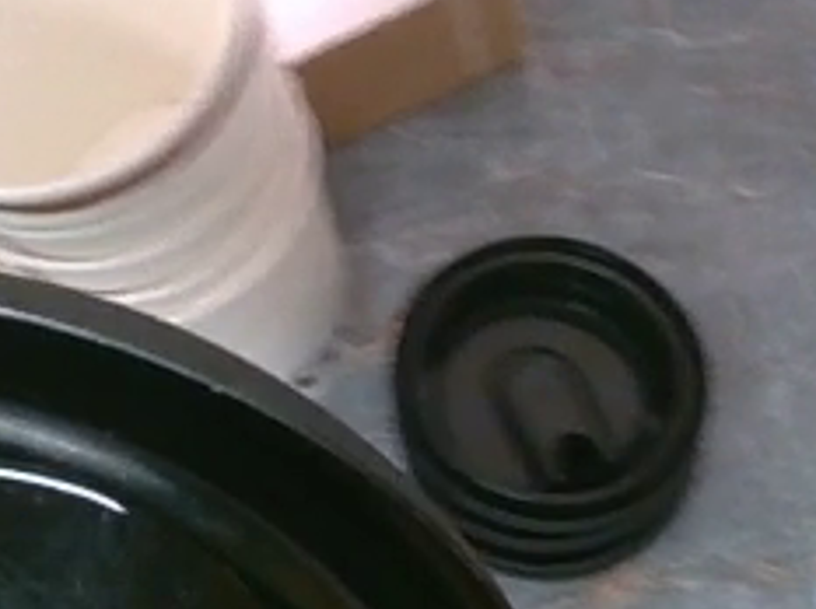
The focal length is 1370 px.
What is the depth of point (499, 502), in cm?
36.2
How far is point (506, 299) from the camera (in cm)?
40.3
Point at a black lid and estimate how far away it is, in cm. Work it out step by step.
Position in the image: (544, 365)
Edges: (551, 239), (551, 575)
Size in pixels = 575 - 239 = 336 px
Physical size ~ 9.6 cm
Distance from the camera = focal length * physical size / size in pixels = 1370 * 9.6 / 336 = 39.1 cm
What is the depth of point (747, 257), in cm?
45.4
